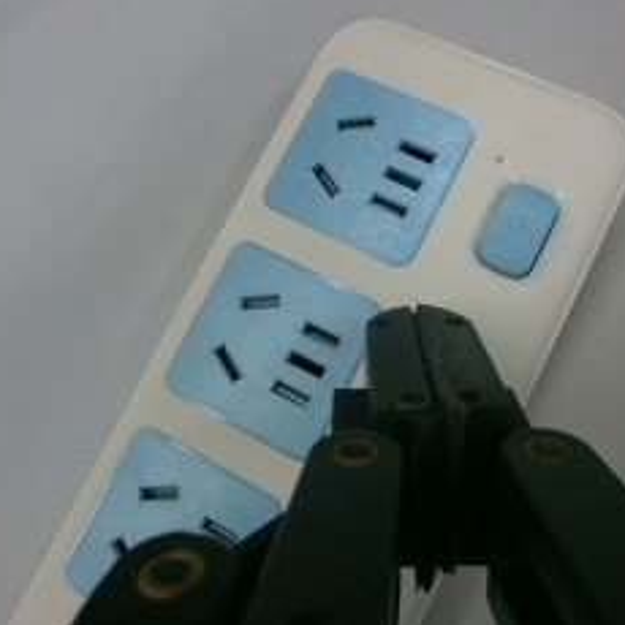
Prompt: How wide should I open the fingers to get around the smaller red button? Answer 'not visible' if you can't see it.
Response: not visible

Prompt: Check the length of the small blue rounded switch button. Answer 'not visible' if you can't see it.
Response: roughly 18 mm

